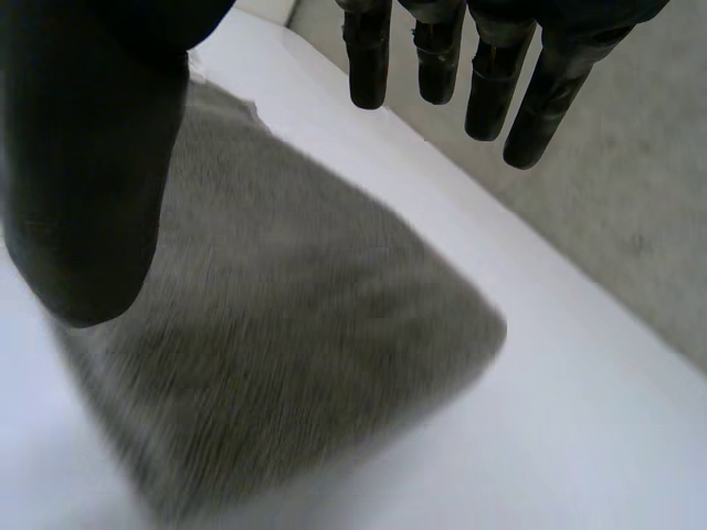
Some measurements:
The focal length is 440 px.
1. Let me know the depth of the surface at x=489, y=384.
About 0.278 meters
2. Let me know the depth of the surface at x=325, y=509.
About 0.158 meters
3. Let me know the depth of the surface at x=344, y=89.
About 0.715 meters
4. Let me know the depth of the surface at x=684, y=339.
About 0.535 meters
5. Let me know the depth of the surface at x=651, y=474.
About 0.296 meters
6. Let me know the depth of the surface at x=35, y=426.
About 0.136 meters
